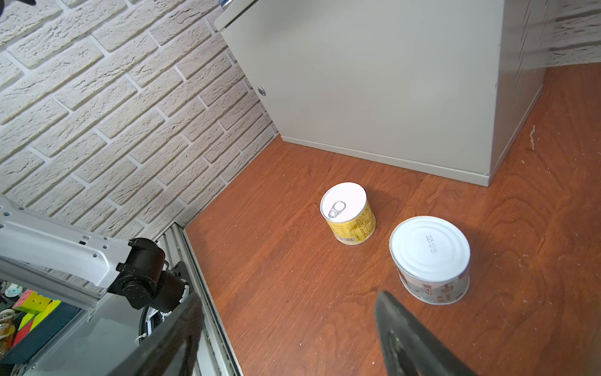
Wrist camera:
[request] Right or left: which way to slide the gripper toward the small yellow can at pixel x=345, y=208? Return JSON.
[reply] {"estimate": "right"}
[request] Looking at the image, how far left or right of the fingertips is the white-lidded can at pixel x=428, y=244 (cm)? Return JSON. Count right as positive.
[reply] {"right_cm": 16.1}
